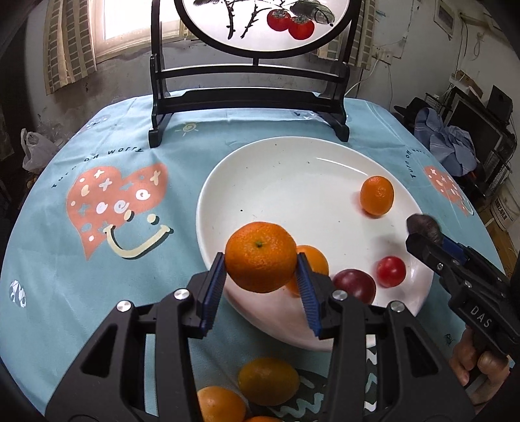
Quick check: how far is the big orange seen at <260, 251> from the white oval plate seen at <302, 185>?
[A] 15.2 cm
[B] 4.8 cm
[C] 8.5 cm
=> [A]
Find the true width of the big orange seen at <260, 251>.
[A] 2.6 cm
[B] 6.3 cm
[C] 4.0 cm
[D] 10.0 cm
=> [C]
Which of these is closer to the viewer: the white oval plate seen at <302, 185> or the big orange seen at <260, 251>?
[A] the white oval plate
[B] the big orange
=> [B]
